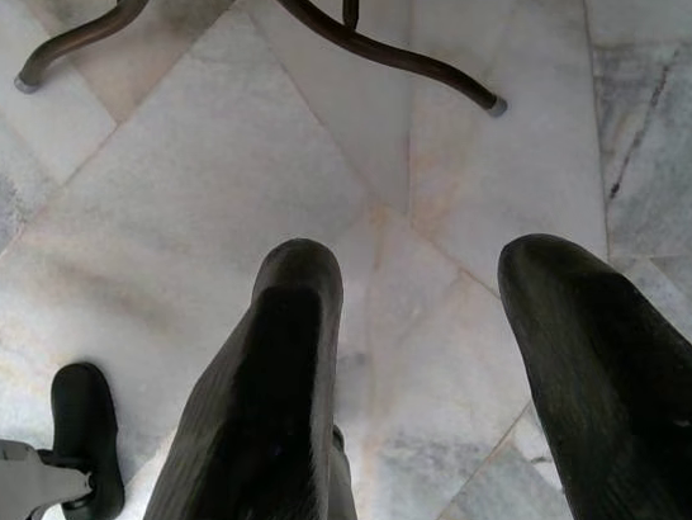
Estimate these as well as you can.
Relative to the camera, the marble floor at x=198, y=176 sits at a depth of 659mm.
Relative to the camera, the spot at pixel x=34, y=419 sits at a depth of 637mm.
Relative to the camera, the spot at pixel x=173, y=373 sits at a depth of 638mm.
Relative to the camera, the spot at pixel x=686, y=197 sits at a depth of 659mm.
